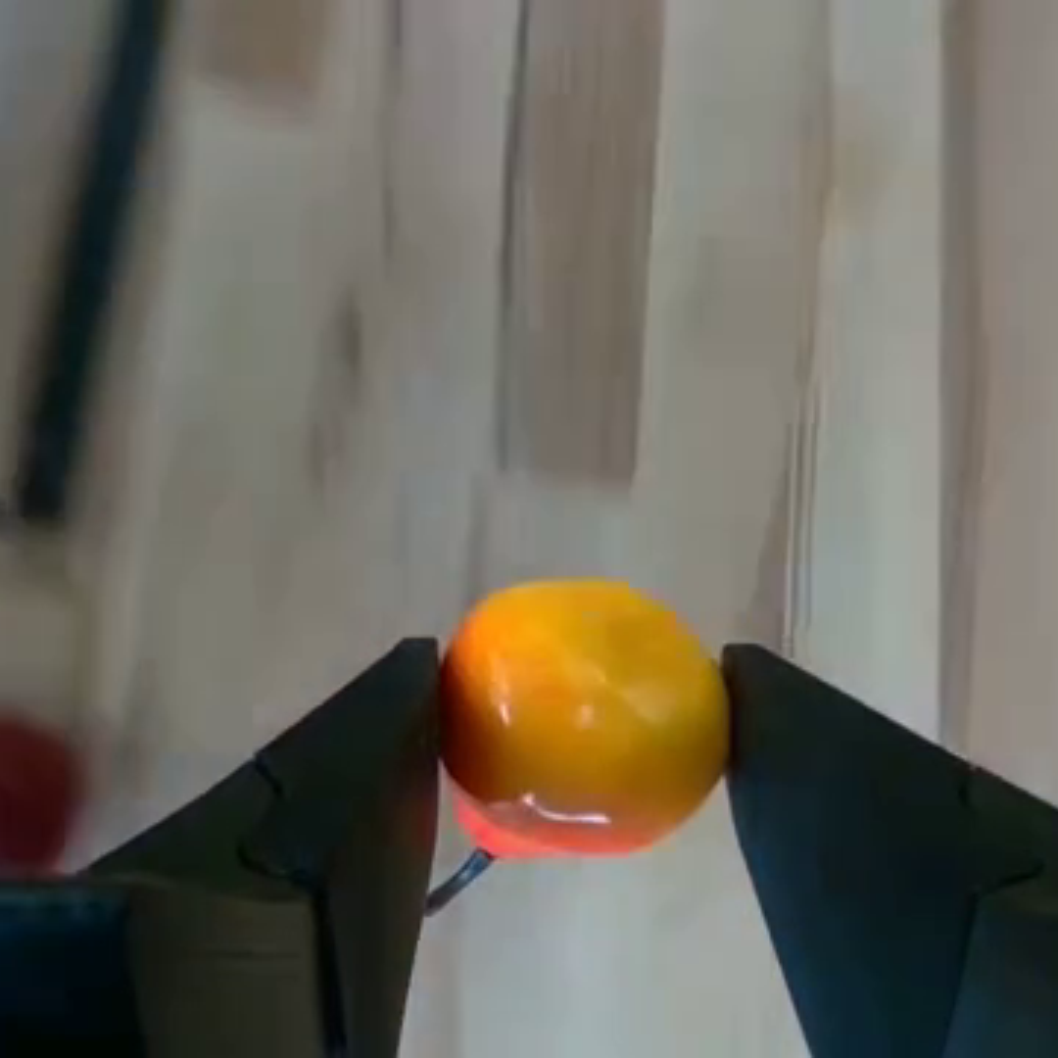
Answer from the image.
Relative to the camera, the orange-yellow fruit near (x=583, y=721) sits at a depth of 9.0 cm.
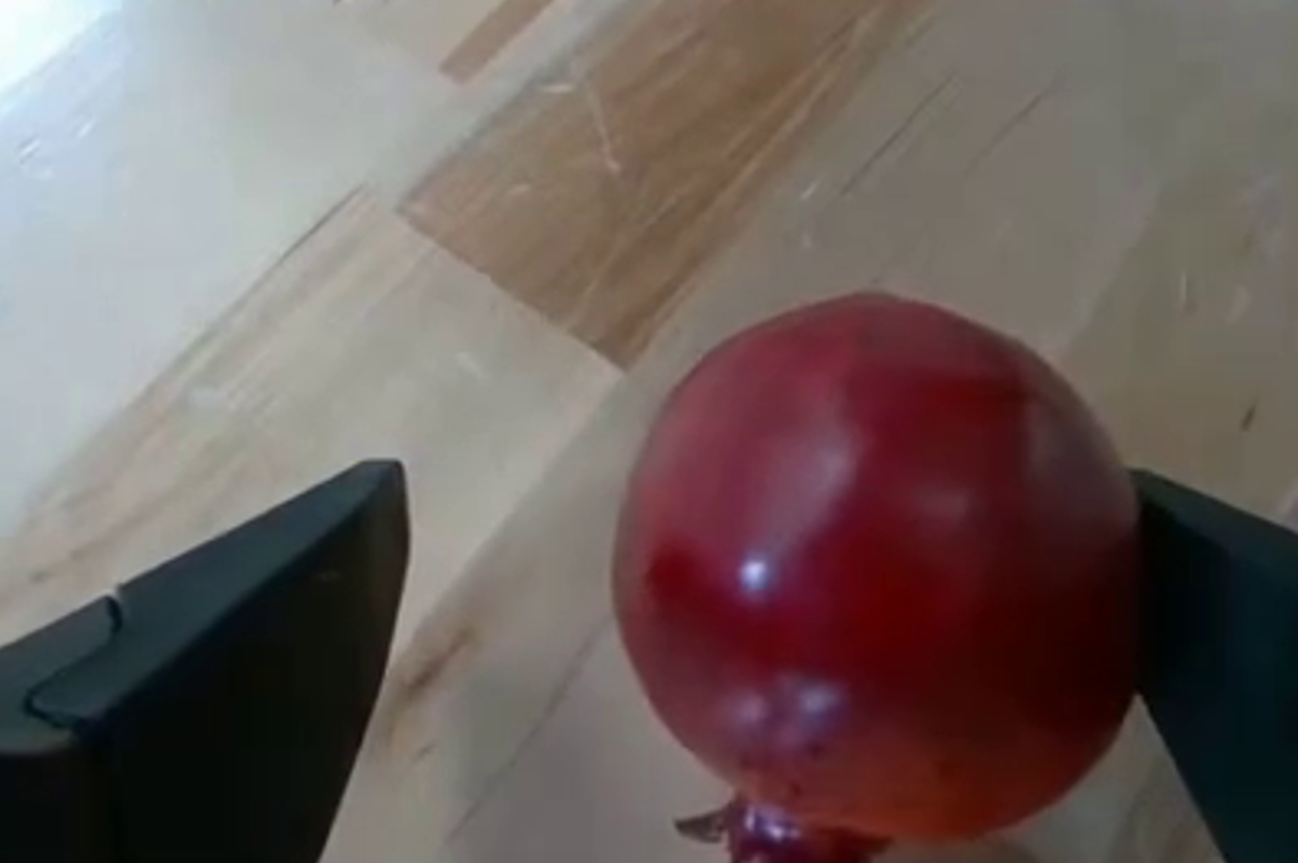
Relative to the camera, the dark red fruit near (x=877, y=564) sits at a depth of 8.4 cm.
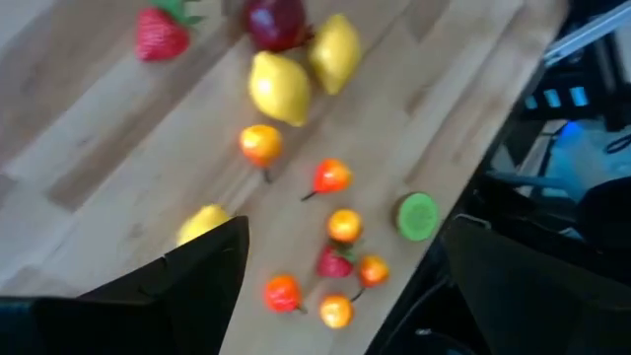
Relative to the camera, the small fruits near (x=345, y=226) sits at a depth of 29.6 cm.
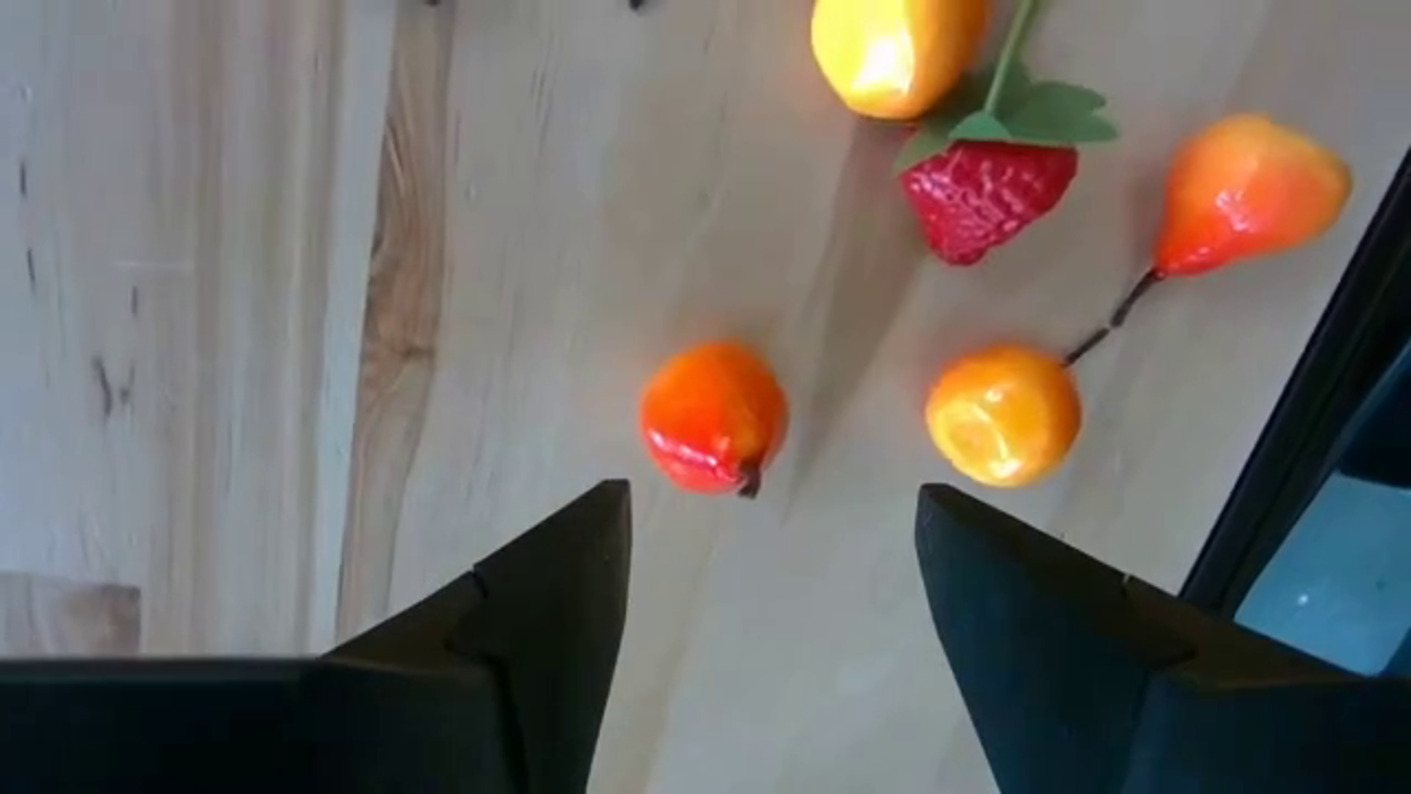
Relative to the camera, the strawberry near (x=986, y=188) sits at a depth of 13.4 cm.
